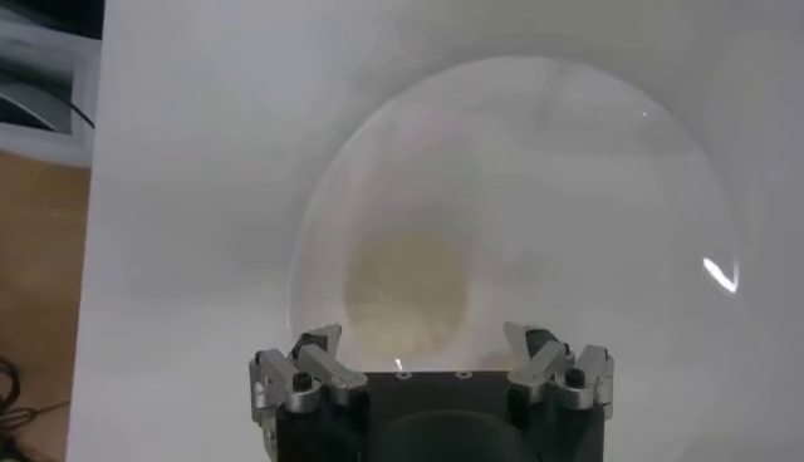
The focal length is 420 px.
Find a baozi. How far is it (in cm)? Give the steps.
Location: (405, 295)
Opposite edges: (381, 240), (432, 352)
Size in pixels = sqrt((432 - 381)^2 + (352 - 240)^2) = 123 px
Physical size ≈ 8.4 cm
Distance from the camera = focal length * physical size / size in pixels = 420 * 8.4 / 123 = 28.7 cm
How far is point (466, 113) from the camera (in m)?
0.262
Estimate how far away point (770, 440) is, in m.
0.327
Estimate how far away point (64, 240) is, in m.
0.869
